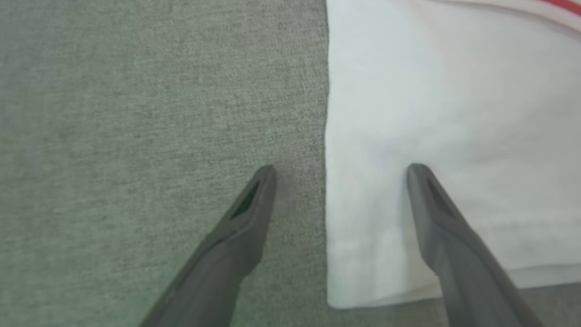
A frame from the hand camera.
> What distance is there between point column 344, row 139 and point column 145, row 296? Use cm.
7.3 cm.
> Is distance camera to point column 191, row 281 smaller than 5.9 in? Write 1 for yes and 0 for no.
1
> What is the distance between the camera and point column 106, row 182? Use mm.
104 mm.
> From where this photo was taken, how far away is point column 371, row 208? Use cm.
9.7 cm.
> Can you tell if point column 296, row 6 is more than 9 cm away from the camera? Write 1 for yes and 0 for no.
1
